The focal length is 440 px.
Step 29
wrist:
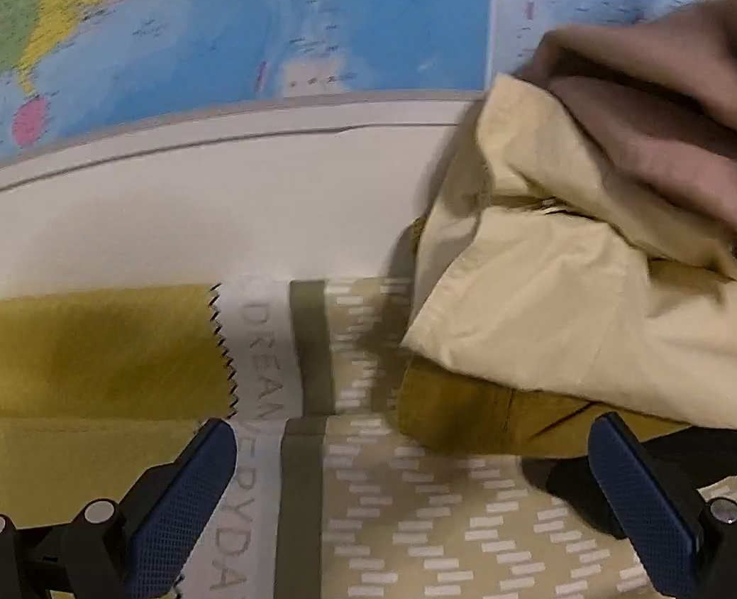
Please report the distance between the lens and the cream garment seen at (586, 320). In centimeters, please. 15.2
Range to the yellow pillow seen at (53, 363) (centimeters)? 29.6
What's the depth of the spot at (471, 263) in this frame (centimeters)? 17.0
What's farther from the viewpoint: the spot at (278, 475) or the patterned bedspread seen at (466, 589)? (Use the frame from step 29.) spot at (278, 475)
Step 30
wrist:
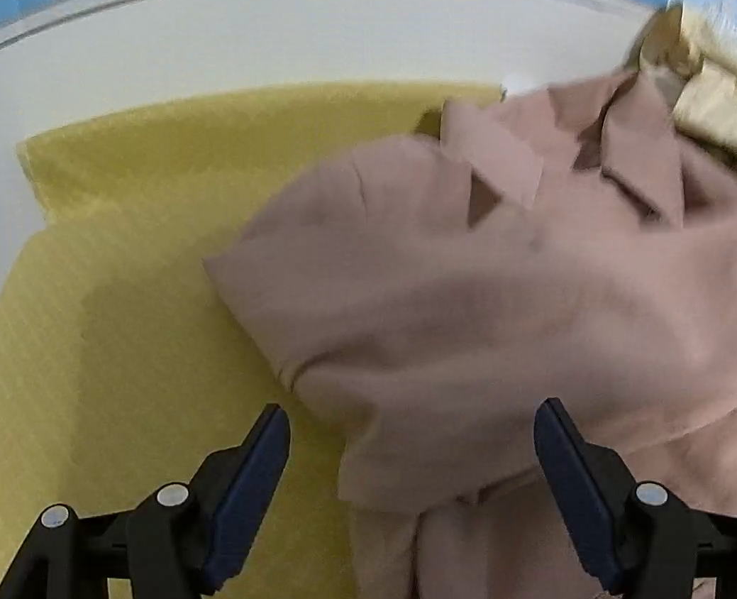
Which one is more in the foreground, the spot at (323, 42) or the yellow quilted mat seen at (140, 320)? yellow quilted mat seen at (140, 320)
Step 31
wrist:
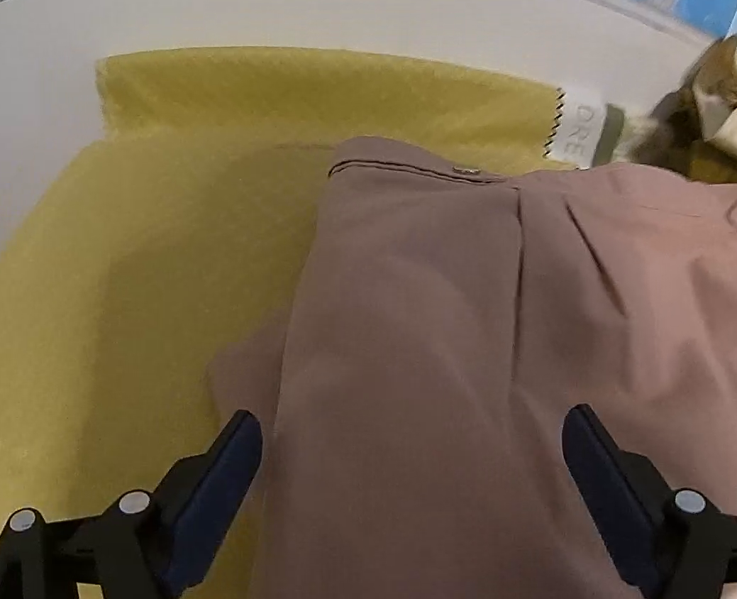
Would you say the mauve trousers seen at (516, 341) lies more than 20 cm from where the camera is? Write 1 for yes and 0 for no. 0
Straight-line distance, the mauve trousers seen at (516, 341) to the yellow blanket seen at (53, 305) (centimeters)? 22.5
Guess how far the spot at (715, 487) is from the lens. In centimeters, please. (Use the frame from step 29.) 16.6
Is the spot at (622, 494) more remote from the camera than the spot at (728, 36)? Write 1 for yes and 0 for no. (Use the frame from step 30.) 0
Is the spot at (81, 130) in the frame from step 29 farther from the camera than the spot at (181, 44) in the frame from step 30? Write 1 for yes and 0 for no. 0
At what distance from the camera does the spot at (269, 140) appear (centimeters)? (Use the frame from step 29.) 24.0
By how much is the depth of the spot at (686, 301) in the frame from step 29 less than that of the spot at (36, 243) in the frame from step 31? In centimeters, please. 7.9
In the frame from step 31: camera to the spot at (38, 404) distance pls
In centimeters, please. 15.4
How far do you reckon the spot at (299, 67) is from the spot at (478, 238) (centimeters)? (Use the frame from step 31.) 24.9
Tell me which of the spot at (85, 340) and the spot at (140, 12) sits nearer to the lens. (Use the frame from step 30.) spot at (85, 340)
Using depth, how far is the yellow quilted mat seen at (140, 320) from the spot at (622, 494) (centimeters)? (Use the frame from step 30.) 23.6
